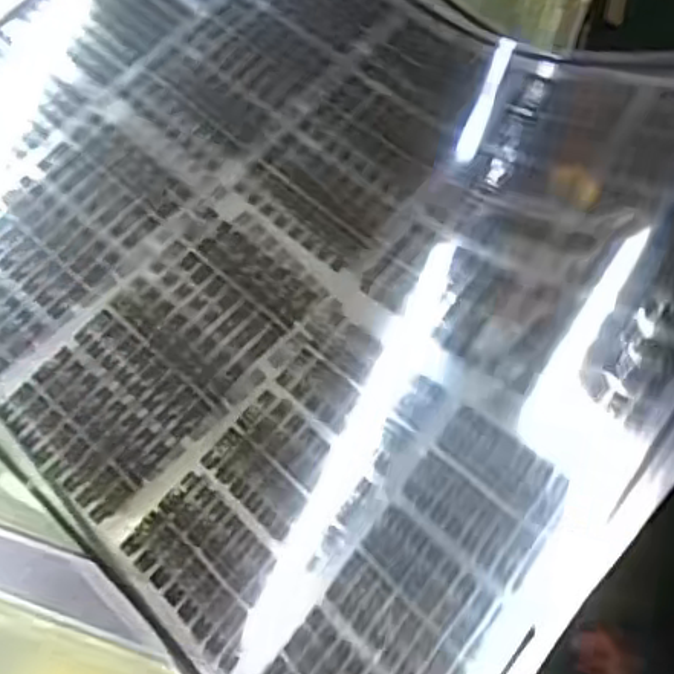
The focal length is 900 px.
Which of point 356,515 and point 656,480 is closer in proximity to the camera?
point 656,480

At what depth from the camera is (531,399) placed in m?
0.409

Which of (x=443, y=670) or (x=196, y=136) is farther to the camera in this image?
(x=196, y=136)

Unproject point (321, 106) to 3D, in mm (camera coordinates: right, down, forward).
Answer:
(-9, -152, 579)

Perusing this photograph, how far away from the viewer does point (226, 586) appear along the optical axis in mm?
473

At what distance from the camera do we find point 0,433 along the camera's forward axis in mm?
534

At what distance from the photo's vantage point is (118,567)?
495 mm

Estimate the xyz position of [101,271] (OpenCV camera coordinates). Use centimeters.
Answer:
(-14.1, -4.1, 55.8)

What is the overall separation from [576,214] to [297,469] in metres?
0.196

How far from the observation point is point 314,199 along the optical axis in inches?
21.85

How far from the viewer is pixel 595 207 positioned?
1.430ft

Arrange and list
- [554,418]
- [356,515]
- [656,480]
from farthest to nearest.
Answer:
[356,515] → [554,418] → [656,480]

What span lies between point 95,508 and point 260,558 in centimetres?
10.1

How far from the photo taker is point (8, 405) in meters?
0.538

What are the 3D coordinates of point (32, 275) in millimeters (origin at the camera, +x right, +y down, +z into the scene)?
(-183, -39, 563)

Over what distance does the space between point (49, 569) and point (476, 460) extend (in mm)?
238

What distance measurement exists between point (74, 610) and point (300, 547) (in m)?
0.126

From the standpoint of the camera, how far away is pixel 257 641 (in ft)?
1.471

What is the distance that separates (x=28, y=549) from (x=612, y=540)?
1.030 ft

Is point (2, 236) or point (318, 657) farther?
point (2, 236)

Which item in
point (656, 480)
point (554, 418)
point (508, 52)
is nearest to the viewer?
point (656, 480)

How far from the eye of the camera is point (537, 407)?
1.327 ft

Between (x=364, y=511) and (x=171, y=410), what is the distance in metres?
0.135
